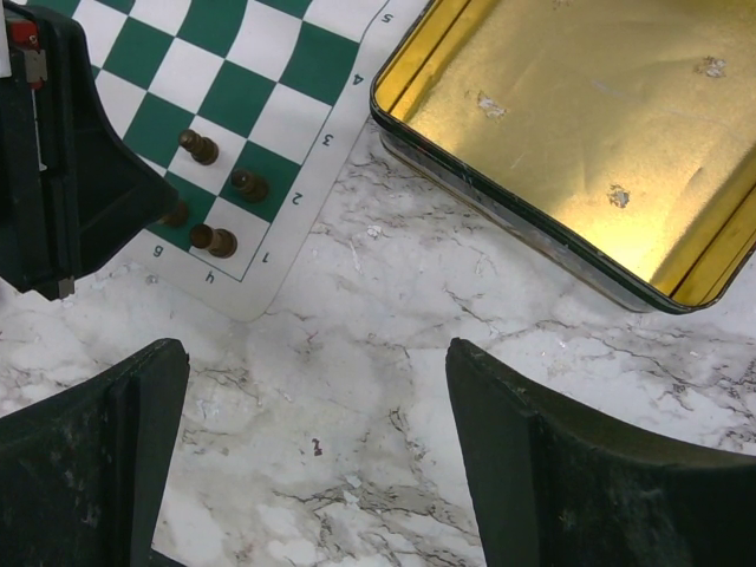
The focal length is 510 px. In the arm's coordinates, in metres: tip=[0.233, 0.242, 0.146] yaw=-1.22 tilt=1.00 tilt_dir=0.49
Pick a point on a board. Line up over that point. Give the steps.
Board: at (251, 71)
Spot straight below the gripper: (374, 349)
Error right in the picture ≈ -0.069 m
Error up in the picture ≈ 0.161 m
Picture right, in the arm's axes = (cos(yaw), sin(yaw)) = (cos(-1.22), sin(-1.22)) = (0.344, -0.939)
Picture up, in the arm's axes = (-sin(yaw), cos(yaw)) = (0.939, 0.344)
Move = error right * picture right + error up * picture up = -0.069 * (0.344, -0.939) + 0.161 * (0.939, 0.344) = (0.127, 0.120) m
New position = tip + move = (0.233, 0.242) + (0.127, 0.120) = (0.360, 0.362) m
Distance to move = sqrt(0.127^2 + 0.120^2) = 0.175 m
Already lined up (within 0.02 m)? 0.175 >= 0.02, so no
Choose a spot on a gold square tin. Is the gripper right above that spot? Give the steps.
Gold square tin: at (616, 118)
Spot straight below the gripper: (374, 349)
Error right in the picture ≈ 0.125 m
Error up in the picture ≈ 0.114 m
Picture right, in the arm's axes = (cos(yaw), sin(yaw)) = (cos(-1.22), sin(-1.22)) = (0.344, -0.939)
Picture up, in the arm's axes = (-sin(yaw), cos(yaw)) = (0.939, 0.344)
Move = error right * picture right + error up * picture up = 0.125 * (0.344, -0.939) + 0.114 * (0.939, 0.344) = (0.150, -0.078) m
New position = tip + move = (0.233, 0.242) + (0.150, -0.078) = (0.383, 0.164) m
Distance to move = sqrt(0.150^2 + (-0.078)^2) = 0.169 m
Lined up (within 0.02 m)? 0.169 >= 0.02, so no
